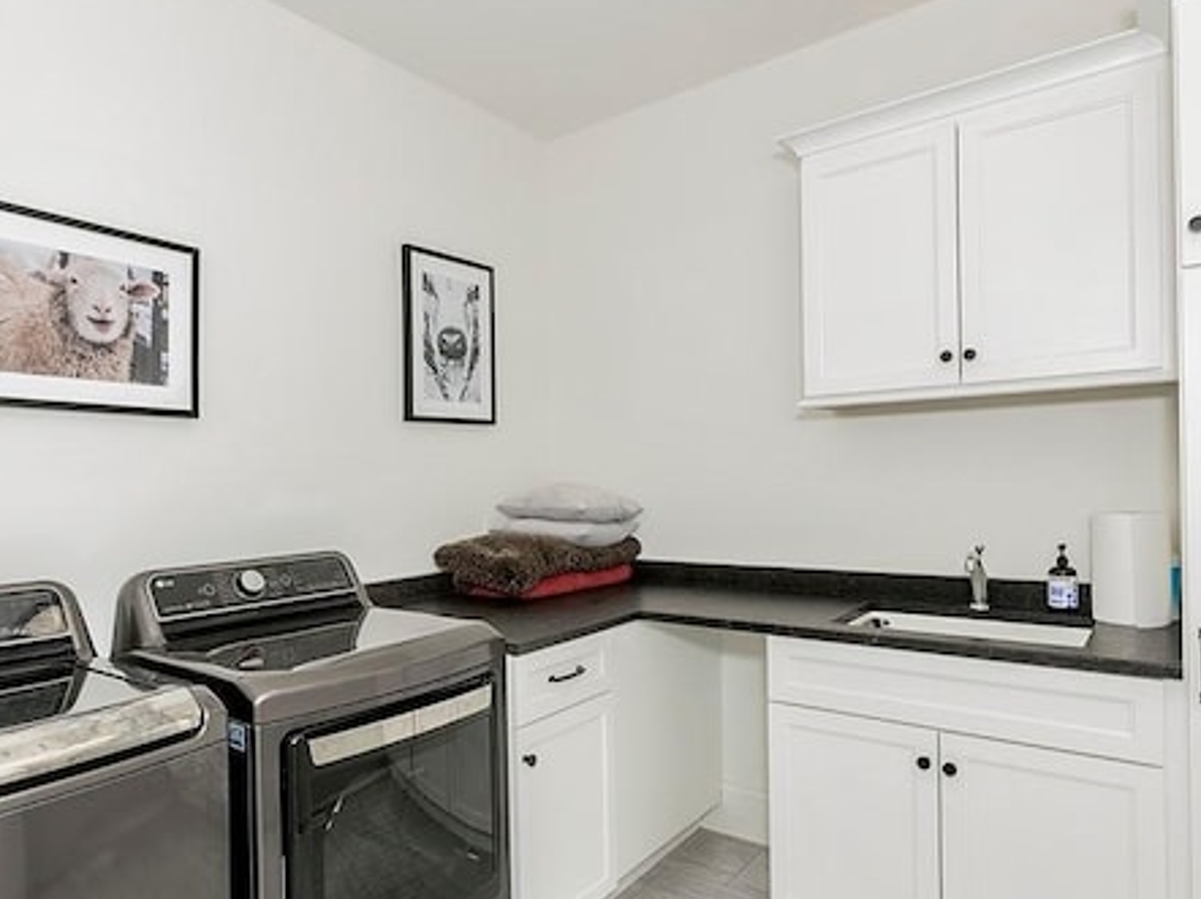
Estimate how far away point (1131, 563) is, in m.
1.98
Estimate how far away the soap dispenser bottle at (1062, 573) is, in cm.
217.9
